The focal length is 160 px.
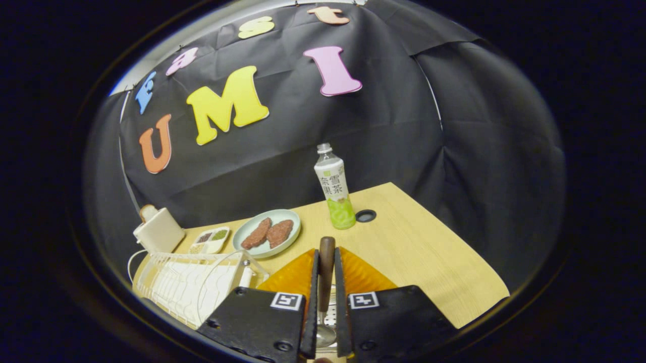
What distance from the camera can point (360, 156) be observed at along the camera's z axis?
608mm

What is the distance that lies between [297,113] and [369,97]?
0.954 feet

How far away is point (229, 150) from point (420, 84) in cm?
88.1

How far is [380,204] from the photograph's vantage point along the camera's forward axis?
0.429m

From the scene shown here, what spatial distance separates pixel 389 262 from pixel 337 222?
0.154 meters

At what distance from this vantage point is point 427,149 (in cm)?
60.4

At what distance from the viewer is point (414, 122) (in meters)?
0.563

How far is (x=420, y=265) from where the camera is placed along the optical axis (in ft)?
0.670

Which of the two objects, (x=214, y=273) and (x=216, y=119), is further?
(x=216, y=119)

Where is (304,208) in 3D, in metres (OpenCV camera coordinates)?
(-0.074, 0.086, 0.515)

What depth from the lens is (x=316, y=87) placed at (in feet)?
1.652

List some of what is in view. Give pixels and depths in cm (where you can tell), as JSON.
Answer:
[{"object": "cream toaster", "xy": [158, 229]}, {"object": "white sectioned dish", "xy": [209, 240], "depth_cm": 40.1}, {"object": "spoon", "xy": [326, 282], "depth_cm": 11.6}, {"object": "white wire dish rack", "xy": [186, 282]}, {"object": "tea bottle", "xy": [335, 194], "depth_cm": 31.8}, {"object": "table", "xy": [366, 216], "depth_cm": 39.5}]

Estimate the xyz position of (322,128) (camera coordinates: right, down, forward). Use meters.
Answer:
(-0.020, -0.239, 0.562)

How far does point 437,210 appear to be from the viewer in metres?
0.723

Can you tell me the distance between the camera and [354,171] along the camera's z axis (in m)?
0.625

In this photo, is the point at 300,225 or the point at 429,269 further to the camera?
the point at 300,225

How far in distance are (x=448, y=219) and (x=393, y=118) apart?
25.56 inches

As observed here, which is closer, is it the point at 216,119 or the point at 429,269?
the point at 429,269
